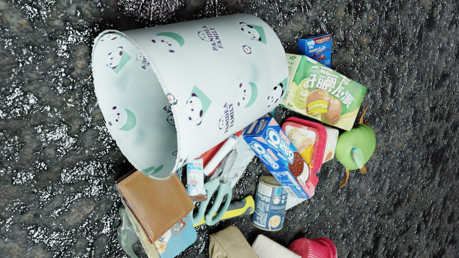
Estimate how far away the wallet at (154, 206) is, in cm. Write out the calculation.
Edge pixels: (132, 170), (170, 228)
True span ≈ 11.7 cm
Span in pixels = √((170 − 132)² + (228 − 170)²) = 69 px
Focal length ≈ 420 px
Depth = focal length × true span / span in pixels = 420 × 11.7 / 69 = 71.2 cm
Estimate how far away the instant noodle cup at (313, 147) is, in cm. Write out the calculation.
Edge pixels: (285, 119), (320, 168)
True span ≈ 14.2 cm
Span in pixels = √((320 − 285)² + (168 − 119)²) = 60 px
Depth = focal length × true span / span in pixels = 420 × 14.2 / 60 = 99.4 cm
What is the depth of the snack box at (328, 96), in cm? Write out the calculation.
Edge pixels: (286, 58), (366, 89)
True span ≈ 19.4 cm
Span in pixels = √((366 − 286)² + (89 − 58)²) = 86 px
Depth = focal length × true span / span in pixels = 420 × 19.4 / 86 = 94.7 cm
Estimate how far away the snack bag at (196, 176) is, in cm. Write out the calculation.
Edge pixels: (193, 159), (197, 202)
True span ≈ 8.1 cm
Span in pixels = √((197 − 193)² + (202 − 159)²) = 43 px
Depth = focal length × true span / span in pixels = 420 × 8.1 / 43 = 79.1 cm
